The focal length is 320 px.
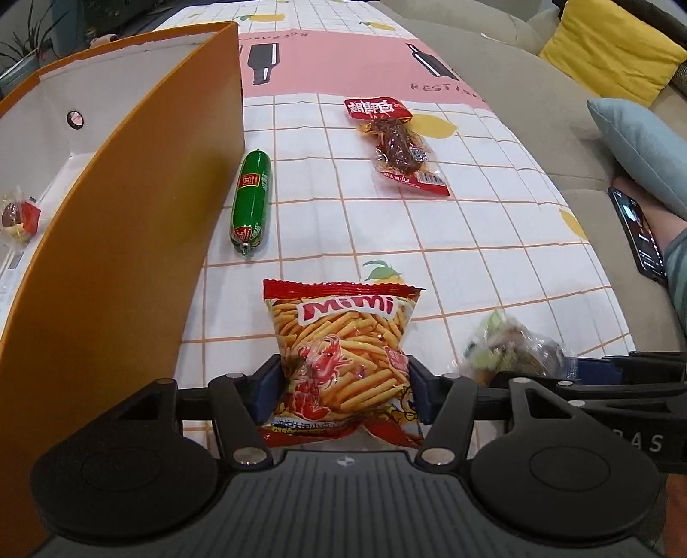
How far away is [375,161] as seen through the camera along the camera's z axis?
0.849ft

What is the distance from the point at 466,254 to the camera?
0.22 metres

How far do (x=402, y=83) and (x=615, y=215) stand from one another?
337mm

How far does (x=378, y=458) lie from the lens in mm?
60

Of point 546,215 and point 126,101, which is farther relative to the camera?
point 546,215

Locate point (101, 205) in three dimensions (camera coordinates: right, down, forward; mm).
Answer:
(-79, -26, 80)

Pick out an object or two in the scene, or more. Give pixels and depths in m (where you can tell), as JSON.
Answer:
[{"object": "yellow cushion", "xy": [610, 47]}, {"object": "beige sofa", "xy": [537, 99], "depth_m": 0.437}, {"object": "checked tablecloth", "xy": [472, 241], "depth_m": 0.230}, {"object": "orange box", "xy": [129, 172], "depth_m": 0.092}, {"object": "phone", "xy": [640, 232]}, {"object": "green sausage", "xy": [251, 200], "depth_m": 0.192}]

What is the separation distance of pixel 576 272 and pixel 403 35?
567 mm

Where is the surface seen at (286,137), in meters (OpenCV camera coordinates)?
(-0.052, -0.134, 0.264)

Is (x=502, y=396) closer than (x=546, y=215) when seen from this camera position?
Yes

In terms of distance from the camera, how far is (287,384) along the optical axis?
12.3 centimetres

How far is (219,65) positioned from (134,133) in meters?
0.10

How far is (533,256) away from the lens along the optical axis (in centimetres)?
23.3

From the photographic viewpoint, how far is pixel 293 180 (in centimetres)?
23.7

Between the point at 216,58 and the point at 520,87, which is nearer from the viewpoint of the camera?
the point at 216,58

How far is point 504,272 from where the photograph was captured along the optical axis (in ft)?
0.72

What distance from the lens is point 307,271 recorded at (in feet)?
0.65

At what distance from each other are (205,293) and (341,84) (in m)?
0.30
